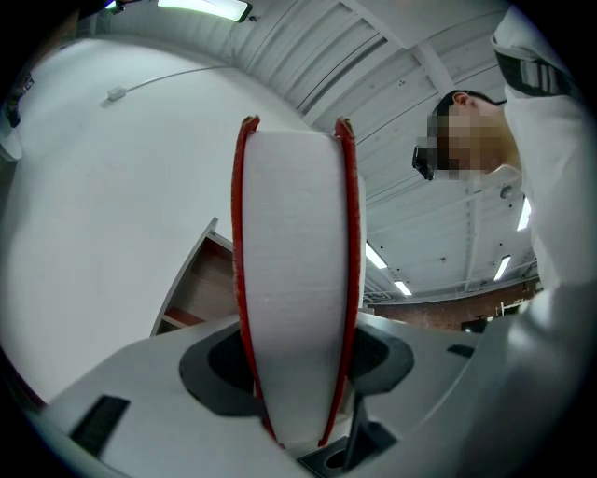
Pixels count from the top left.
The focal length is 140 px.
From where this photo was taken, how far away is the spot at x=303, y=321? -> 7 centimetres.
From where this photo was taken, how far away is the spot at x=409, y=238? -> 218 centimetres.
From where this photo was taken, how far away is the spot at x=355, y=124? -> 117 centimetres.
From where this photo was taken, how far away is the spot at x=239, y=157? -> 6 centimetres.
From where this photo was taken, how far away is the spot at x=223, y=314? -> 39 centimetres.
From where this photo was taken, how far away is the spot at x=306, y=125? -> 113 centimetres.
